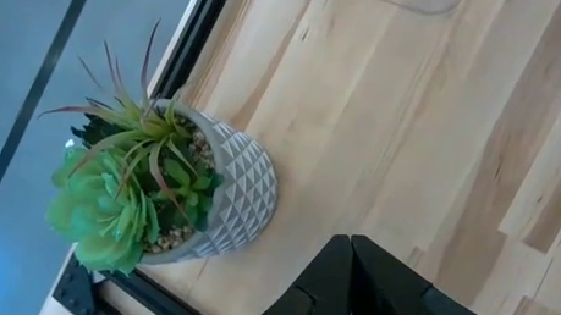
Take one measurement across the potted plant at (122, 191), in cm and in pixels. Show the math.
Real size ≈ 13.8 cm
Edge pixels: (69, 239), (208, 116)
Apparent size = √((208 − 69)² + (239 − 116)²) = 186 px
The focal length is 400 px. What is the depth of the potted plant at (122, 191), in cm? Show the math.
Distance from the camera = focal length × real size / apparent size = 400 × 13.8 / 186 = 29.7 cm
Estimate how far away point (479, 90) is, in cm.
36.7
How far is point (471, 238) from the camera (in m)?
0.359
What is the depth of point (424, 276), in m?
0.367
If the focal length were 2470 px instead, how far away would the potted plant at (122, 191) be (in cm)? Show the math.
Distance from the camera = focal length × real size / apparent size = 2470 × 13.8 / 186 = 183.3 cm
